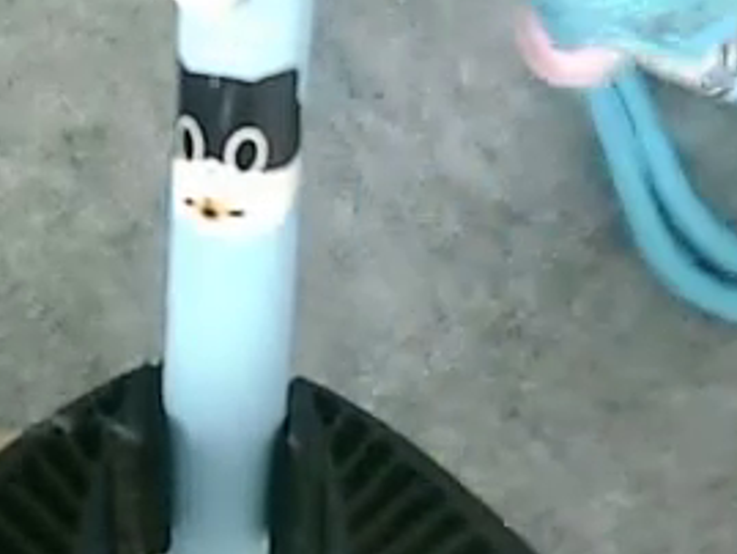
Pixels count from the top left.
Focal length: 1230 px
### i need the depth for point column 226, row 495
0.129 meters

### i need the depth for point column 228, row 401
0.124 meters

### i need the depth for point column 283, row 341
0.125 meters

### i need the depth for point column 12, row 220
0.212 meters

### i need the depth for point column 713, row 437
0.238 meters

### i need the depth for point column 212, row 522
0.130 meters

